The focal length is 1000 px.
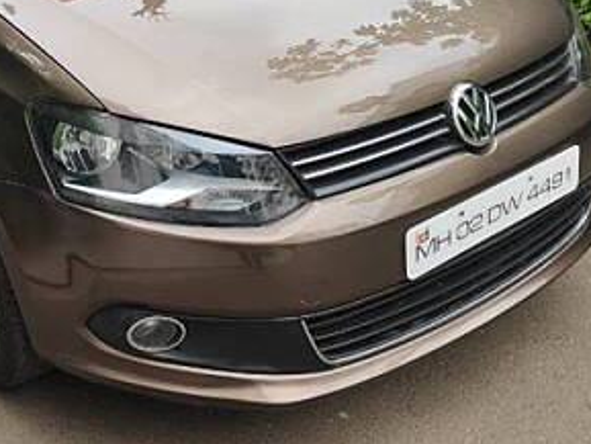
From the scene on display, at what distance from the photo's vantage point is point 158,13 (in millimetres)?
2292

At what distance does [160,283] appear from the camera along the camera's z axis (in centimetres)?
209

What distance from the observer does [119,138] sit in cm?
205

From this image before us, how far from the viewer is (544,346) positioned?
9.48 feet

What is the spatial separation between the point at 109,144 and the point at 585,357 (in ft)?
4.92

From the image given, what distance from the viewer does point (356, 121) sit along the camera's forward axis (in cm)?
213

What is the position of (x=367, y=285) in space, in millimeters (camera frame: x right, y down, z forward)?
(149, 134, 2200)

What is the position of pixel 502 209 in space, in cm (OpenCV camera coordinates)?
(47, -3, 239)

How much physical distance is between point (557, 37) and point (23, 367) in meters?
1.58

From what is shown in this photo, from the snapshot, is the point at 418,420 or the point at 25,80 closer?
the point at 25,80

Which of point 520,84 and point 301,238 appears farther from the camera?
point 520,84

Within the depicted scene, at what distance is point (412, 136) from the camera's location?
7.28 feet

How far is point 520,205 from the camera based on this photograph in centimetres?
245

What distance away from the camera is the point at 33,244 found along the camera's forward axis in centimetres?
217

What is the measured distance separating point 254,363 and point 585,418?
36.4 inches

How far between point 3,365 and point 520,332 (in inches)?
56.3

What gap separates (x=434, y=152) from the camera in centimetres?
226

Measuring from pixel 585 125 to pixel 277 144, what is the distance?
0.94 metres

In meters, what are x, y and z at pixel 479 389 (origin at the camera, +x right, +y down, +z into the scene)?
(0.47, 0.43, 2.73)

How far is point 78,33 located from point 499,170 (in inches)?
39.5
